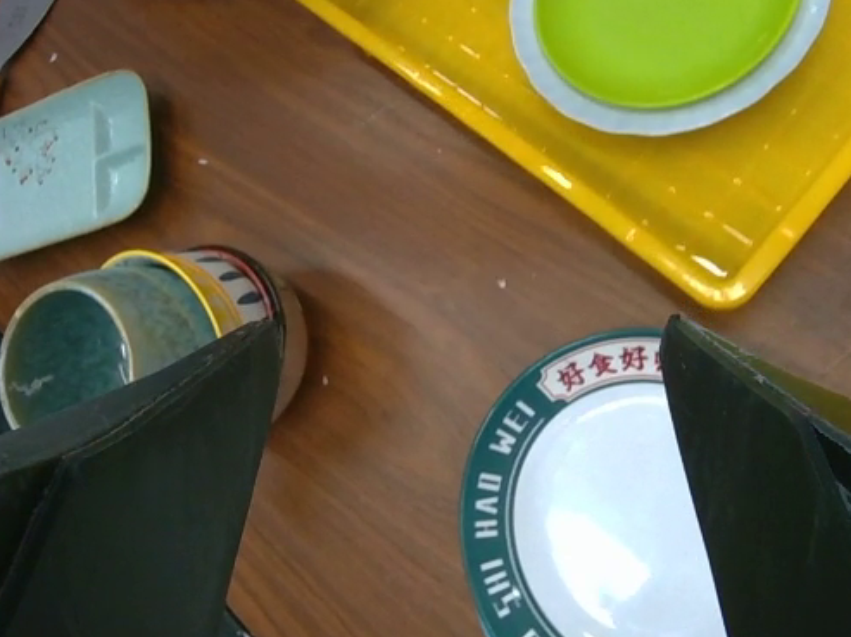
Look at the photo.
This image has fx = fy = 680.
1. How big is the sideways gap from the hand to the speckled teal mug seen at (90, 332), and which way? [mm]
left by 227 mm
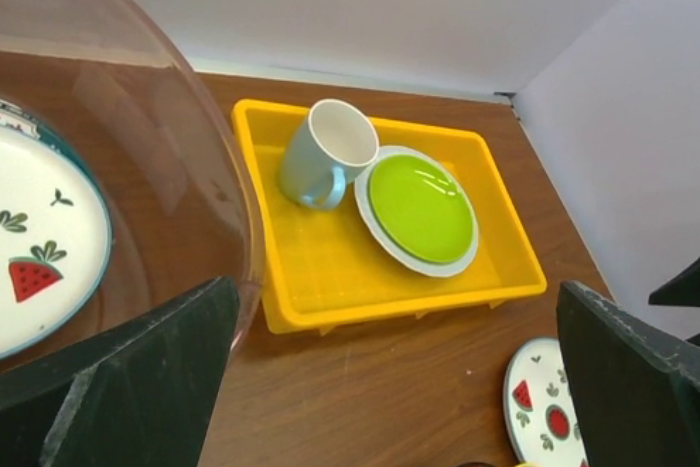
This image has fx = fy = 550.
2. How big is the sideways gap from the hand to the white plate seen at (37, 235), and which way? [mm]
left by 281 mm
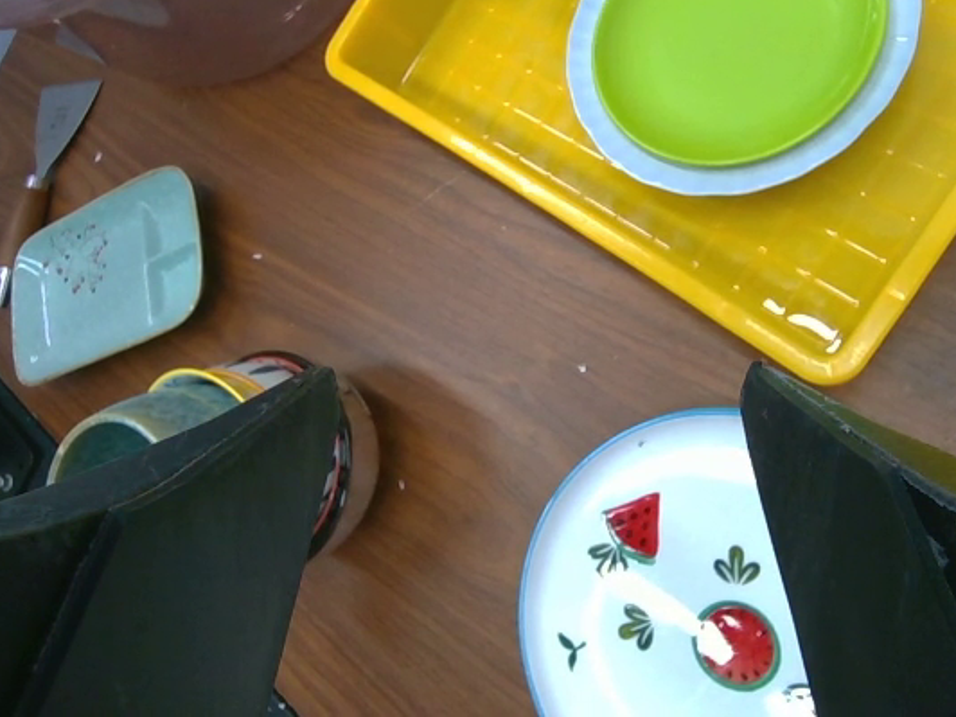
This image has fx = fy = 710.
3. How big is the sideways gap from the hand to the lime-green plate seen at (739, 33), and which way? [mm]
right by 105 mm
